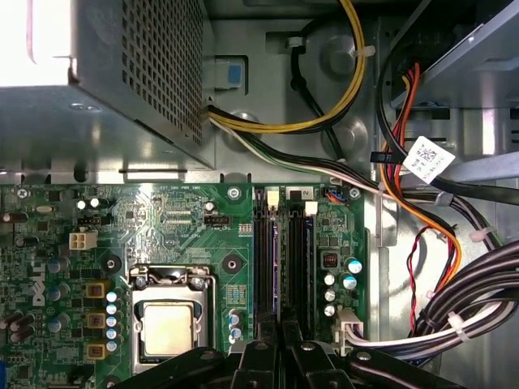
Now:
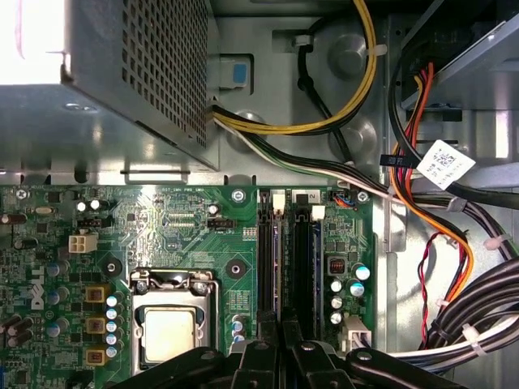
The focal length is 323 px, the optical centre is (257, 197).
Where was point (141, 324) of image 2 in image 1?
[140, 319]
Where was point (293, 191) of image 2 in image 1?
[287, 188]
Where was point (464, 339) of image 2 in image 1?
[449, 326]
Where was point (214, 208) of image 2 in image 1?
[210, 205]
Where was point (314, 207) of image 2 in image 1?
[307, 203]
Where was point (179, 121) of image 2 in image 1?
[176, 120]
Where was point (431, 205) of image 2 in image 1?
[419, 200]
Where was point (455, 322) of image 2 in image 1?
[441, 310]
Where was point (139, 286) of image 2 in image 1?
[138, 282]
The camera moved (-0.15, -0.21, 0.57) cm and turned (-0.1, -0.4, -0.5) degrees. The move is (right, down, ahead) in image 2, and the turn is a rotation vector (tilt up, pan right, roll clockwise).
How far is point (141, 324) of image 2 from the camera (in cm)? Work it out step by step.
Same point in image 1: (140, 319)
Lens distortion: small
With the camera's turn undone = (140, 319) rotated by (0.1, 0.4, 0.5) degrees = (142, 317)
Disparity in y = 317 − 324 = -7 px, too small to triangulate
Estimated depth ≈ 18.6 cm
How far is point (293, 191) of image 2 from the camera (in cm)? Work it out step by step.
Same point in image 1: (287, 188)
Lens distortion: small
With the camera's turn undone = (287, 188) rotated by (0.1, 0.4, 0.5) degrees = (289, 188)
Disparity in x = 289 − 293 = -4 px, too small to triangulate
Estimated depth ≈ 18.3 cm
